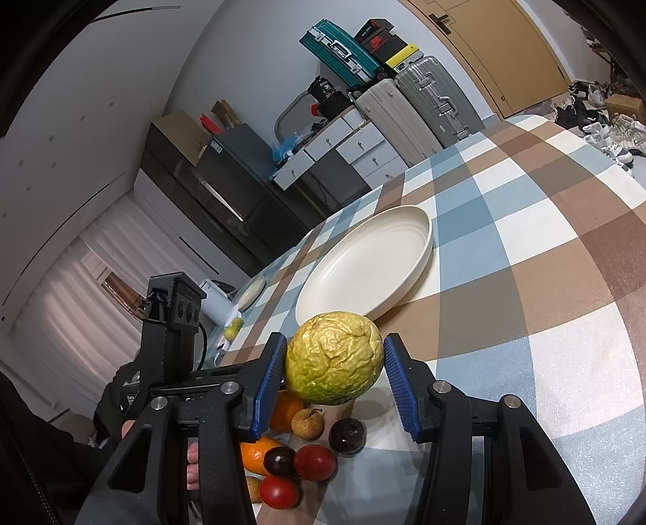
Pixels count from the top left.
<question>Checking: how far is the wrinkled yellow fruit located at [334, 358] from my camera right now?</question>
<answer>I'd say 11.1 cm.</answer>
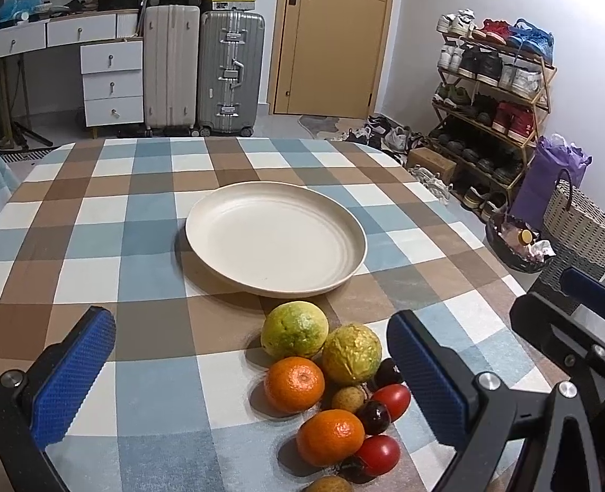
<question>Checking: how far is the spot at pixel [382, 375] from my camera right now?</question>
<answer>I'd say 28.7 cm.</answer>
